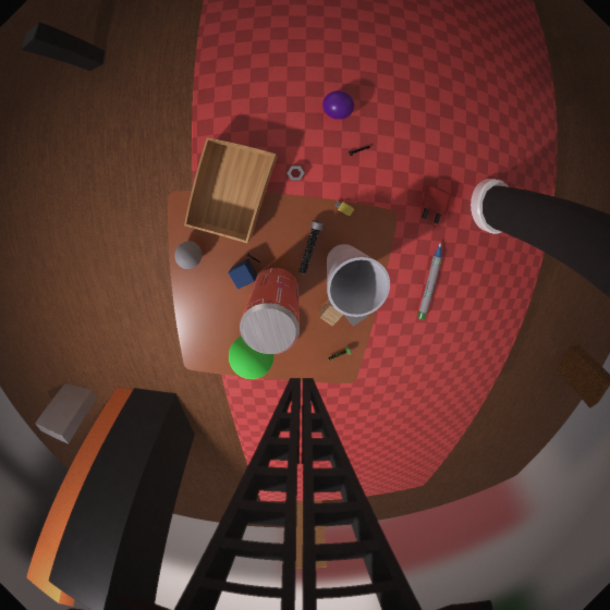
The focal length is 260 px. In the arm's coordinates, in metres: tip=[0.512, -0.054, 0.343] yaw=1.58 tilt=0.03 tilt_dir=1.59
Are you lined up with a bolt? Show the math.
Bolt: at (310, 245)
Where the gripper would land: (297, 239)
Error right in the image ≈ 0.018 m
Error up in the image ≈ -0.006 m
Image right, in the arm's axes = (cos(yaw), sin(yaw)) = (cos(1.58), sin(1.58)) = (-0.009, 1.000)
Image up, in the arm's axes = (-sin(yaw), cos(yaw)) = (-1.000, -0.009)
Move = error right * image right + error up * image up = 0.018 * (-0.009, 1.000) + (-0.006) * (-1.000, -0.009) = (0.006, 0.018) m
New position = tip + move = (0.512, -0.054) + (0.006, 0.018) = (0.518, -0.036) m
Distance to move = sqrt(0.006^2 + 0.018^2) = 0.019 m
Lined up (within 0.02 m)? 0.019 < 0.02, so yes
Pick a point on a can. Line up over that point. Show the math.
Can: at (271, 313)
Where the gripper would land: (297, 239)
Error right in the image ≈ -0.027 m
Error up in the image ≈ -0.051 m
Image right, in the arm's axes = (cos(yaw), sin(yaw)) = (cos(1.58), sin(1.58)) = (-0.009, 1.000)
Image up, in the arm's axes = (-sin(yaw), cos(yaw)) = (-1.000, -0.009)
Move = error right * image right + error up * image up = -0.027 * (-0.009, 1.000) + (-0.051) * (-1.000, -0.009) = (0.051, -0.027) m
New position = tip + move = (0.512, -0.054) + (0.051, -0.027) = (0.563, -0.081) m
Distance to move = sqrt(0.051^2 + (-0.027)^2) = 0.058 m
Lined up before moving (within 0.02 m)? 0.058 >= 0.02, so no
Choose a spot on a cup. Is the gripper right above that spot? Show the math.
Cup: at (355, 281)
Where the gripper would land: (297, 239)
Error right in the image ≈ 0.080 m
Error up in the image ≈ -0.052 m
Image right, in the arm's axes = (cos(yaw), sin(yaw)) = (cos(1.58), sin(1.58)) = (-0.009, 1.000)
Image up, in the arm's axes = (-sin(yaw), cos(yaw)) = (-1.000, -0.009)
Move = error right * image right + error up * image up = 0.080 * (-0.009, 1.000) + (-0.052) * (-1.000, -0.009) = (0.051, 0.080) m
New position = tip + move = (0.512, -0.054) + (0.051, 0.080) = (0.563, 0.026) m
Distance to move = sqrt(0.051^2 + 0.080^2) = 0.095 m
Lined up (within 0.02 m)? 0.095 >= 0.02, so no
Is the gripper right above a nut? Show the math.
Nut: at (297, 168)
Where the gripper would land: (297, 239)
Error right in the image ≈ -0.001 m
Error up in the image ≈ 0.098 m
Image right, in the arm's axes = (cos(yaw), sin(yaw)) = (cos(1.58), sin(1.58)) = (-0.009, 1.000)
Image up, in the arm's axes = (-sin(yaw), cos(yaw)) = (-1.000, -0.009)
Move = error right * image right + error up * image up = -0.001 * (-0.009, 1.000) + 0.098 * (-1.000, -0.009) = (-0.098, -0.002) m
New position = tip + move = (0.512, -0.054) + (-0.098, -0.002) = (0.414, -0.056) m
Distance to move = sqrt((-0.098)^2 + (-0.002)^2) = 0.098 m
Lined up (within 0.02 m)? 0.098 >= 0.02, so no
